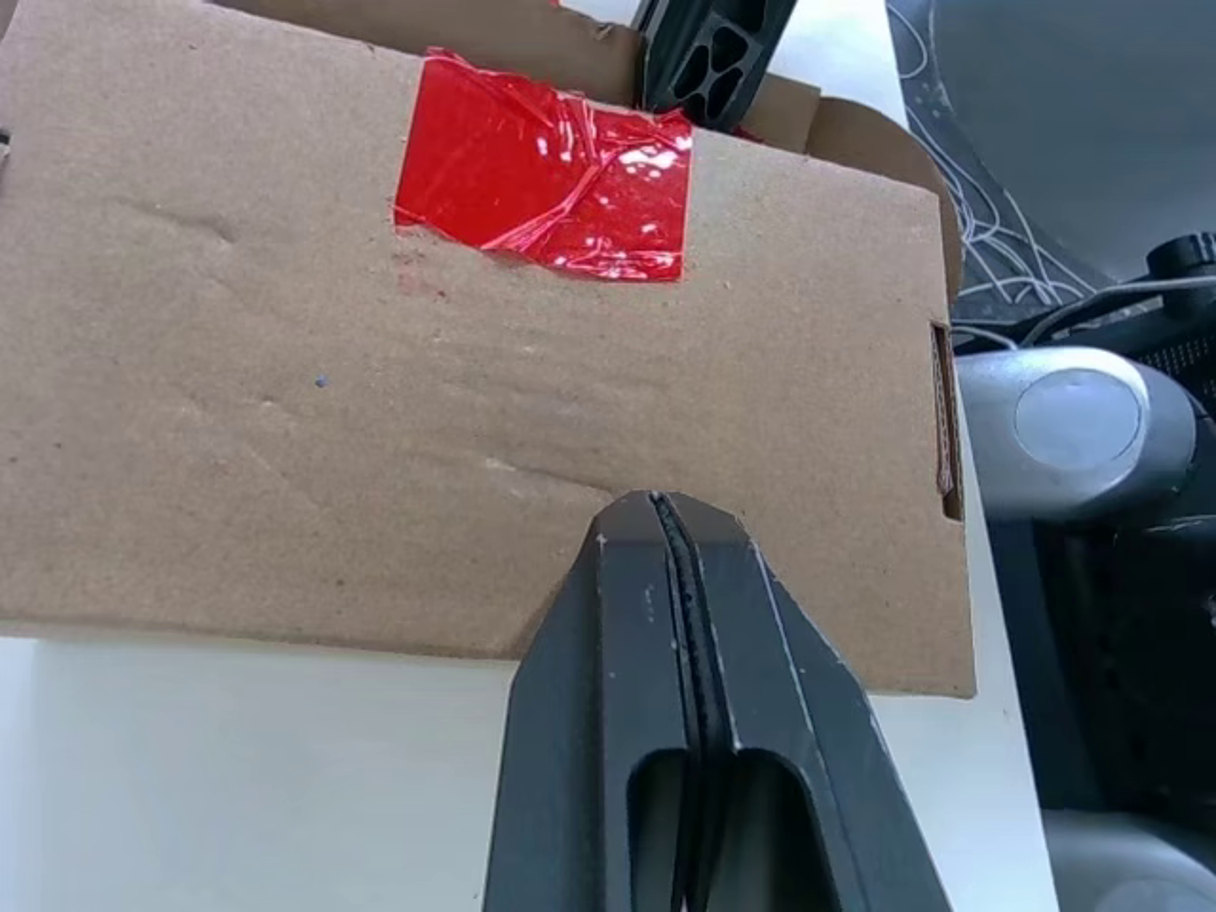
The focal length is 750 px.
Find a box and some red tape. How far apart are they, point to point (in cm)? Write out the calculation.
Box: pixel (301, 422), depth ≈ 9.5 cm
Red tape: pixel (551, 179), depth ≈ 11.4 cm
Offset in the image plane ≈ 4.9 cm
Depth offset = 11.4 - 9.5 = 1.9 cm
Distance = √(offset in the image plane² + depth offset²) = √(4.9² + 1.9²) = 5.3 cm
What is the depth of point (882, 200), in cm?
12.7
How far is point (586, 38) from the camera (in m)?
0.136
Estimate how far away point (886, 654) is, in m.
0.107
